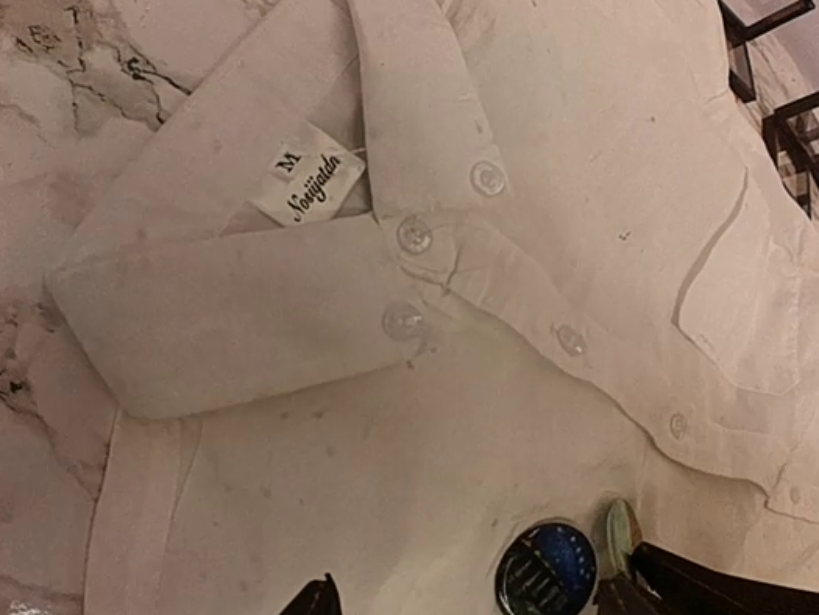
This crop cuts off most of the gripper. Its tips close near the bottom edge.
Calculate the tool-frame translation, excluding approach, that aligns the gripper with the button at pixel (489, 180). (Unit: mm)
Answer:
right 8 millimetres / up 61 millimetres
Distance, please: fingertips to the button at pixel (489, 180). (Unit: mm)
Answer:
133 millimetres
